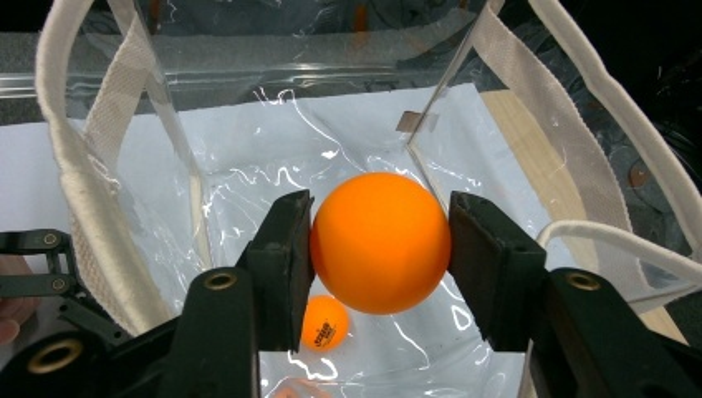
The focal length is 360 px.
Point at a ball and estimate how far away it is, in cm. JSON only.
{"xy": [325, 324], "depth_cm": 25.5}
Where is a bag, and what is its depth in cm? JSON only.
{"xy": [227, 113], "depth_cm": 35.2}
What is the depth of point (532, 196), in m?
0.393
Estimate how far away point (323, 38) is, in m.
0.290
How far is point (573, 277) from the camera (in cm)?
6.7
